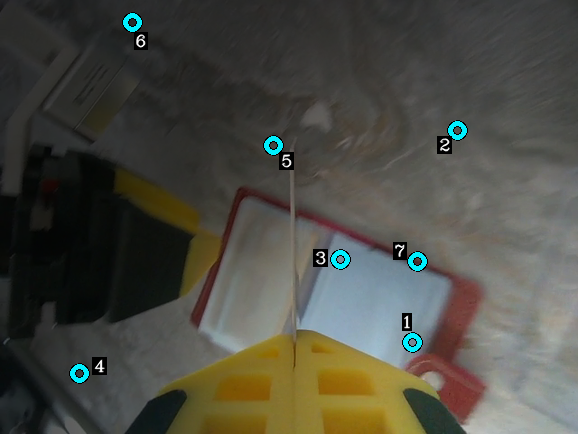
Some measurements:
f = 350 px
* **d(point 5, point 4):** 11 in
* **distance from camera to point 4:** 12 in
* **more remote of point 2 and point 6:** point 6
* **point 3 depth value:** 8 in
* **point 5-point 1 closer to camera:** point 1
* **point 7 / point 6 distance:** 13 in
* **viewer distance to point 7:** 7 in
